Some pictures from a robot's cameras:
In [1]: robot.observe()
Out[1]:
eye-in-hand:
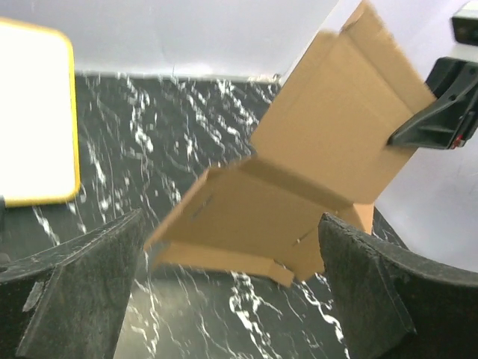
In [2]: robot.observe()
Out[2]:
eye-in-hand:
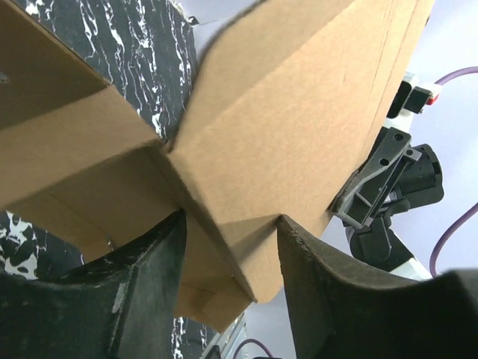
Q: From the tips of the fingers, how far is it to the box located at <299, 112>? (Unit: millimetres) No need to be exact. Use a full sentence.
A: Measured from the fingertips, the box located at <299, 112> is 65 mm away.
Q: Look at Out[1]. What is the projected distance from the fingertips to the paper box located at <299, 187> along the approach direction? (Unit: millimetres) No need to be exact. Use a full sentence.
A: The gripper's remaining advance to be level with the paper box located at <299, 187> is 138 mm.
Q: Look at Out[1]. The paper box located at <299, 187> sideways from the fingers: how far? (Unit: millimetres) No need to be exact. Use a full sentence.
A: The left-right offset of the paper box located at <299, 187> with respect to the end effector is 78 mm right.
